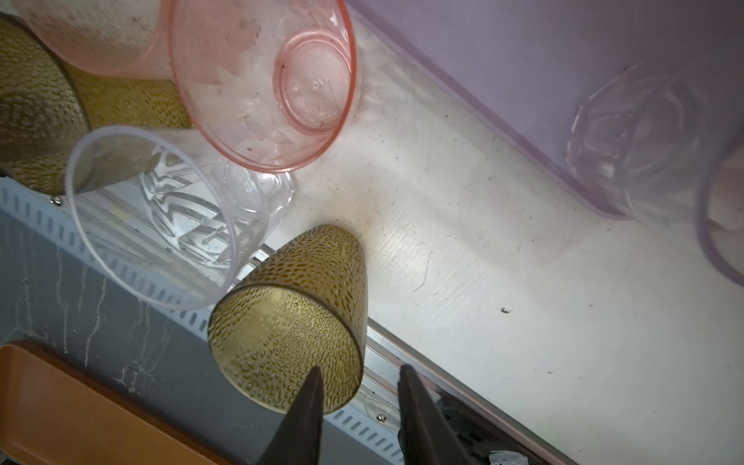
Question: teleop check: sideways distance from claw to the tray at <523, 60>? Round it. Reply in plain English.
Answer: The arm's lateral step to align the jaws with the tray at <523, 60> is 9cm to the right.

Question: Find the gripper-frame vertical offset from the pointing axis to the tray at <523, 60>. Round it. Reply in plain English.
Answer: For the arm to point straight at the tray at <523, 60>, its up/down shift in the gripper's frame is 10cm up.

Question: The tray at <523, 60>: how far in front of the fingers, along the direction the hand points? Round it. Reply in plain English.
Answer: Depth-wise, along the approach, the tray at <523, 60> lies in front of the fingers by 11cm.

